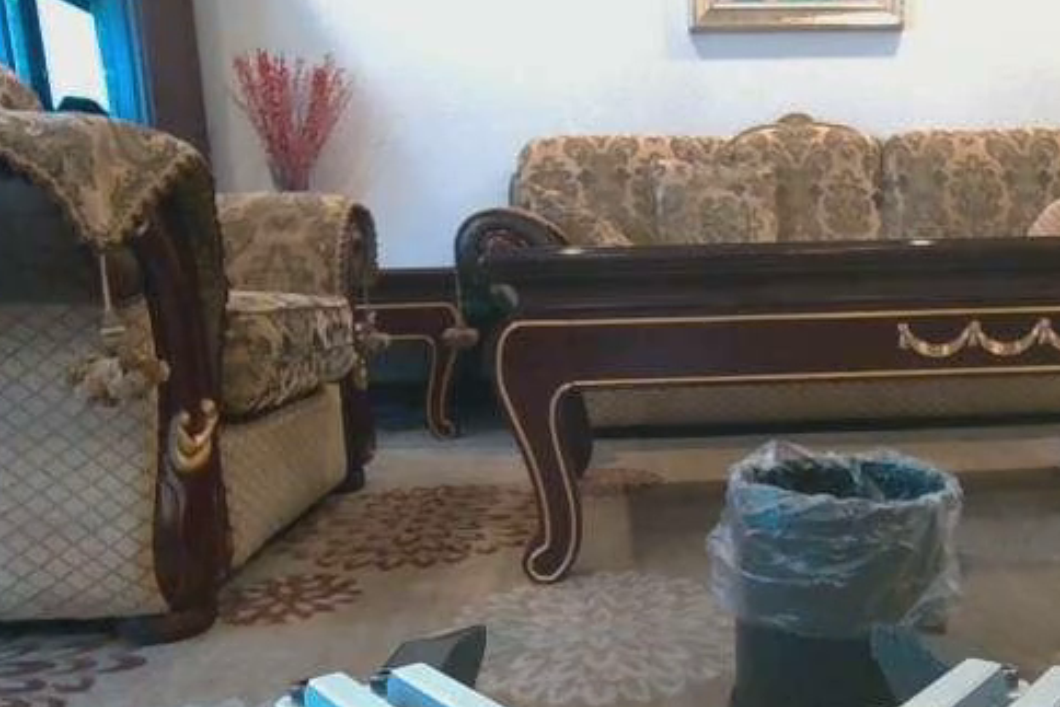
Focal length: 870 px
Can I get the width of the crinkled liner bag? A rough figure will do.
Roughly 9 in.

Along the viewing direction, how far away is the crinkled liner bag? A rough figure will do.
Roughly 31 in.

